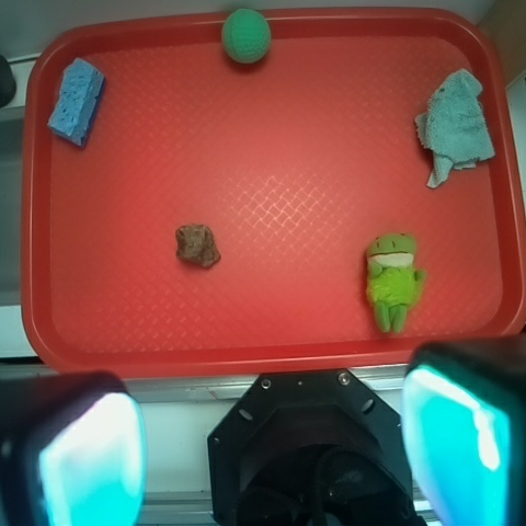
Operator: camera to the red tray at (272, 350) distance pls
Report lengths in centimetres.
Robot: The scene depth at the red tray at (272, 350) is 28.6 cm.
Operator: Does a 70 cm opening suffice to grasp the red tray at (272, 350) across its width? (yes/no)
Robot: yes
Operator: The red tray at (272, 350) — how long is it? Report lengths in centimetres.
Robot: The actual length of the red tray at (272, 350) is close to 41.4 cm.
